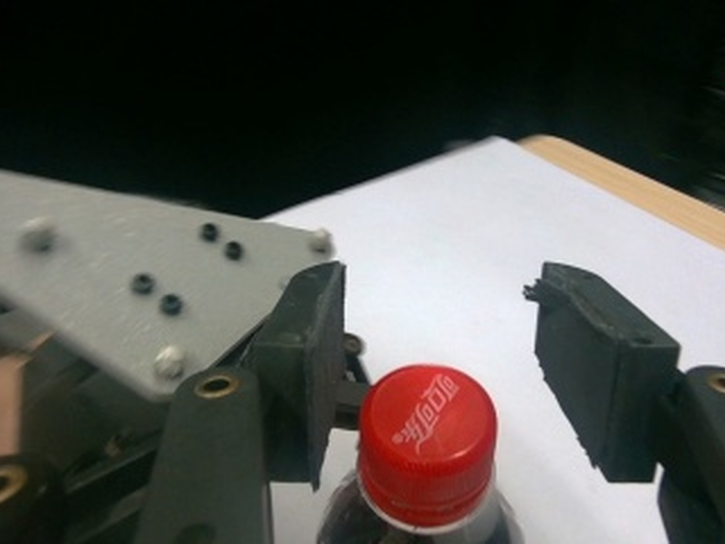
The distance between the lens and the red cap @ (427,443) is 3.1 inches.
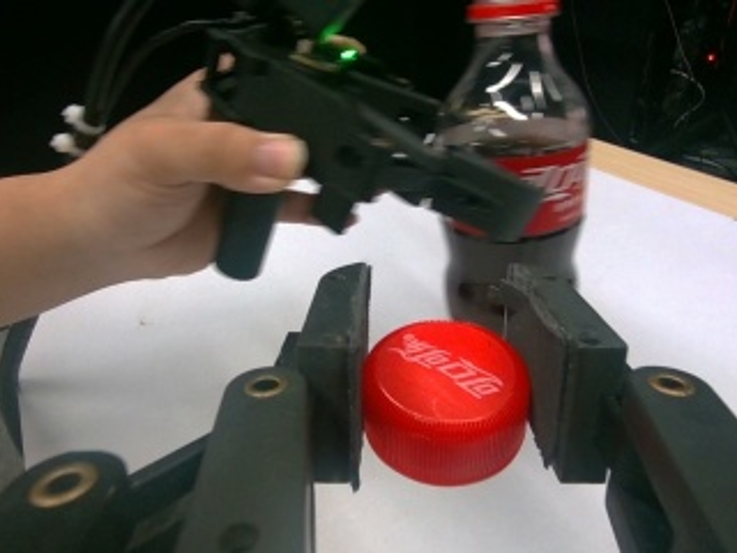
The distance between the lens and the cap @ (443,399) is 3.1 inches.
